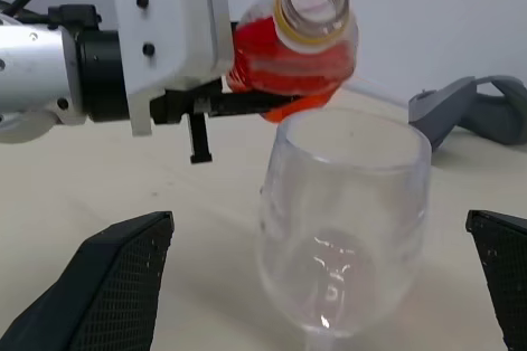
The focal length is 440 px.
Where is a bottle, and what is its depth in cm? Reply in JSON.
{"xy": [295, 38], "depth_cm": 17.4}
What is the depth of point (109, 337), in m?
0.067
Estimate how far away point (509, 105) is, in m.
0.536
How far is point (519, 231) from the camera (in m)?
0.085
